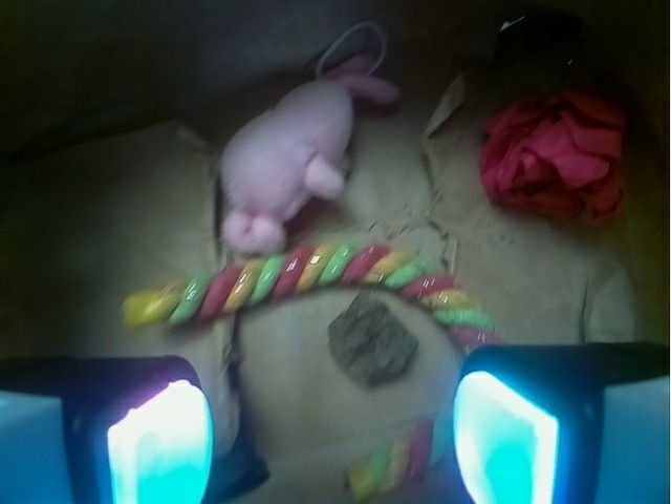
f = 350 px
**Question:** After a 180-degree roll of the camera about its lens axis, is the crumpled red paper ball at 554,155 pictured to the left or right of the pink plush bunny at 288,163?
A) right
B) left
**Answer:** B

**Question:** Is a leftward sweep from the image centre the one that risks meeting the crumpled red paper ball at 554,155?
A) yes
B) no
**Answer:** B

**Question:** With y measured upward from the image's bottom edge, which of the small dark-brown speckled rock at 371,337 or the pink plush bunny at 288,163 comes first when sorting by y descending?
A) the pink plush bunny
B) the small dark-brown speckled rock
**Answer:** A

